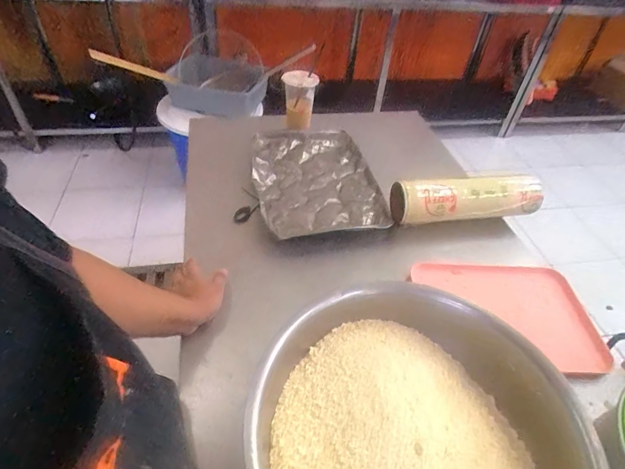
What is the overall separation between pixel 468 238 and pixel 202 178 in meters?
0.64

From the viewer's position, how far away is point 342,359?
533mm

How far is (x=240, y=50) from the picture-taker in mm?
2138

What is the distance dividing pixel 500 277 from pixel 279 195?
1.608 ft

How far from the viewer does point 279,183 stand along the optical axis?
37.37 inches

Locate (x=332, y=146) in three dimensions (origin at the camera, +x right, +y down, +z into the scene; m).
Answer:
(0.052, -0.236, 1.051)

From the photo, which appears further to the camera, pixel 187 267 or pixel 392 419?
pixel 187 267

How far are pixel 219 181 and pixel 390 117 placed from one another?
0.63m

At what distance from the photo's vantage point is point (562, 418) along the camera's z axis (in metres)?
0.47

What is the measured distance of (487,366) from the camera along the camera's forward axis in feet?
1.81

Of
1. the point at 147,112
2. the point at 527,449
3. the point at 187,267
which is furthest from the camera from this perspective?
the point at 147,112

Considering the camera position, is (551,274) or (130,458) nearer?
(130,458)

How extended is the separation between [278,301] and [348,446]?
314mm

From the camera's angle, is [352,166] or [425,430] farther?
[352,166]

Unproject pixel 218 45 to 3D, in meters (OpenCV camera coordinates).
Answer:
(-0.526, -1.059, 2.197)

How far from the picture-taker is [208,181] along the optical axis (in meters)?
0.95

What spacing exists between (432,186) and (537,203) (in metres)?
0.24

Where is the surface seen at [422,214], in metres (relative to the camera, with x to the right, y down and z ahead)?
(0.230, -0.042, 0.819)

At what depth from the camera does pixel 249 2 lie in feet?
7.27

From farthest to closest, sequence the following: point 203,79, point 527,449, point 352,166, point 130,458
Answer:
point 203,79 > point 352,166 > point 527,449 > point 130,458

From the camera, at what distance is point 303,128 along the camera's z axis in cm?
105.5

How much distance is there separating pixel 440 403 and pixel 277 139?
76.1 centimetres

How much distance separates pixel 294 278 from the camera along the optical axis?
748 millimetres
